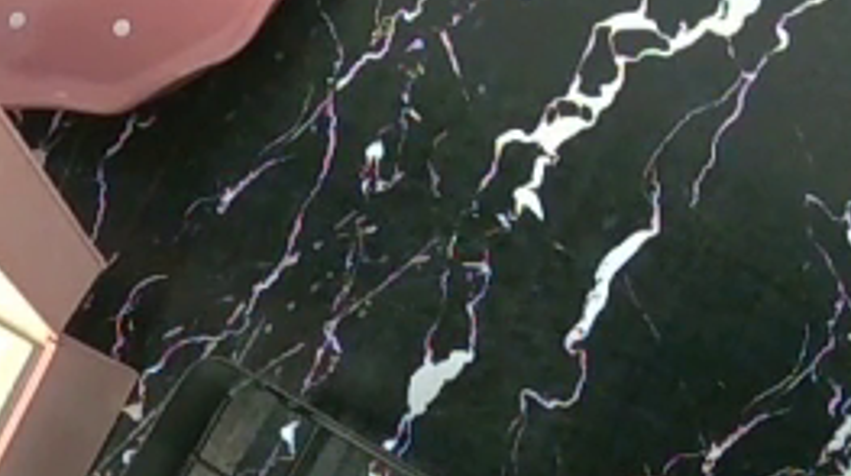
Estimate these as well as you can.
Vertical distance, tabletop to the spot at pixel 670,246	0.0 centimeters
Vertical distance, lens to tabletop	43.3 centimeters
